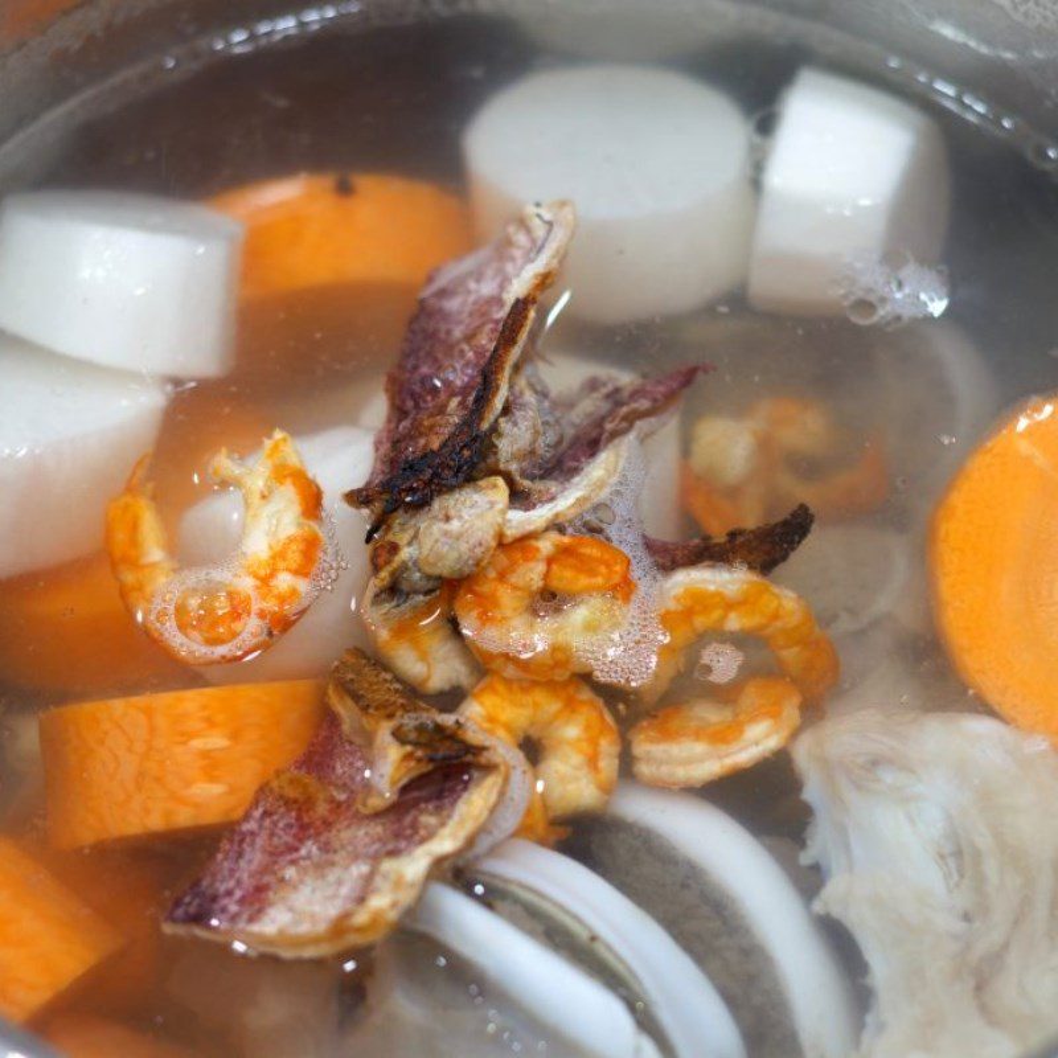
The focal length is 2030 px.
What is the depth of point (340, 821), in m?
0.209
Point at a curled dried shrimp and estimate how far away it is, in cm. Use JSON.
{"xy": [238, 583], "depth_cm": 22.1}
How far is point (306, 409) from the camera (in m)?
0.253
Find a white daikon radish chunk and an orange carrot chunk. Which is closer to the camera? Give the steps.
White daikon radish chunk: at (622, 181), depth ≈ 27.0 cm
Orange carrot chunk: at (169, 757), depth ≈ 21.9 cm
Compare the depths: 21.9 < 27.0
Closer: orange carrot chunk
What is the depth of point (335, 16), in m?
0.303
